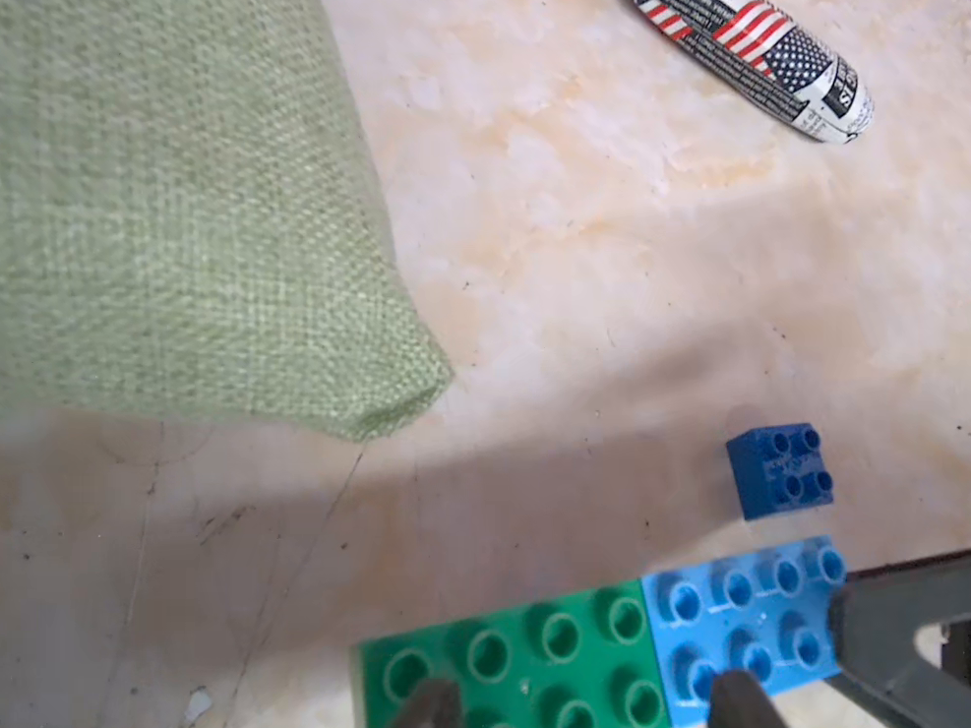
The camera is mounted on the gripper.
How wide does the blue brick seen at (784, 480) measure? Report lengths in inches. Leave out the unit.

1.3

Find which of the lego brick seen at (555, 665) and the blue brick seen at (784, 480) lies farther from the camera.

blue brick

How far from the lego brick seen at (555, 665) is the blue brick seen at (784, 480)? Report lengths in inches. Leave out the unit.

5.7

